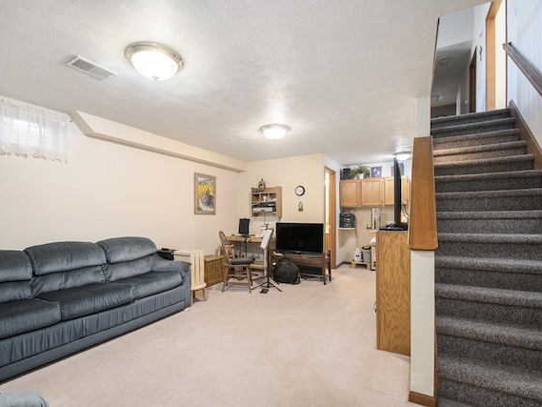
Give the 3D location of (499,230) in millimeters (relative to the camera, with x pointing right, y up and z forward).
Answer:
(1905, -223, 2334)

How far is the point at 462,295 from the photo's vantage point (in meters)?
1.90

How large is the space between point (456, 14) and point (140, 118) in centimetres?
644

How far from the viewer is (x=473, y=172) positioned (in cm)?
289

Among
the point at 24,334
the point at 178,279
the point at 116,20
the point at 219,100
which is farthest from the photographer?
the point at 178,279

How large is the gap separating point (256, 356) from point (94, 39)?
9.29ft

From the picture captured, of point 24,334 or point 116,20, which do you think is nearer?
point 116,20

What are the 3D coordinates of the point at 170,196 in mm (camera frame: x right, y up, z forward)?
(-1761, 116, 4661)

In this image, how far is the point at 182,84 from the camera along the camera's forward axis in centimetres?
259

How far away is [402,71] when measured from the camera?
8.03ft

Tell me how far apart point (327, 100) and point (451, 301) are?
220cm

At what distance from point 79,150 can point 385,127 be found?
4175 mm

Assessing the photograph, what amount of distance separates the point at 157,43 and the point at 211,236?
4.04 metres

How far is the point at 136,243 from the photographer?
146 inches

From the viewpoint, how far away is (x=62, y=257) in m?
2.86

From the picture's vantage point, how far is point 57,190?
10.6 ft

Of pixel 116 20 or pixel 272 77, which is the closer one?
pixel 116 20

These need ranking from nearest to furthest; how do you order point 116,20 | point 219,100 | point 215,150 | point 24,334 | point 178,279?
point 116,20
point 24,334
point 219,100
point 178,279
point 215,150

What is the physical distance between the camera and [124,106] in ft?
10.2

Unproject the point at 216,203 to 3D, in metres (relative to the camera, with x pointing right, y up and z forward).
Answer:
(-1.16, 0.00, 5.71)

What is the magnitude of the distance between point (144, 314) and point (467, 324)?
301cm

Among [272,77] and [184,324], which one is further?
[184,324]

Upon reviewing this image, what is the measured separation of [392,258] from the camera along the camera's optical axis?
2.63 meters
